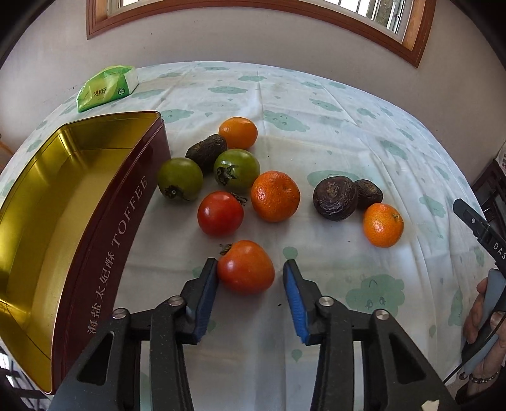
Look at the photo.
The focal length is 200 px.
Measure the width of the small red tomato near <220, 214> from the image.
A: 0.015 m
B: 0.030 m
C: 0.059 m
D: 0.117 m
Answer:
B
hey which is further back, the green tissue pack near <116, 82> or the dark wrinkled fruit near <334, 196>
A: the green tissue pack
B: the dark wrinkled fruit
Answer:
A
